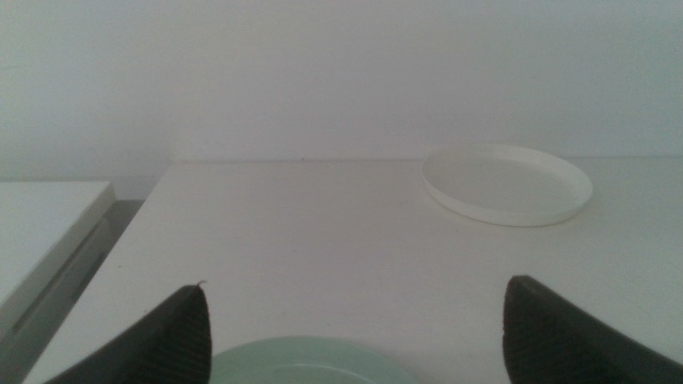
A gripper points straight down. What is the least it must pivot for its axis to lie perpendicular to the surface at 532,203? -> 1°.
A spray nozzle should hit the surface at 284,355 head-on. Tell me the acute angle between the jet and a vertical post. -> 19°.
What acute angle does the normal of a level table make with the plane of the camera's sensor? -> 27°.
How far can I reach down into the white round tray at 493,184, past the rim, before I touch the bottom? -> 2 cm.
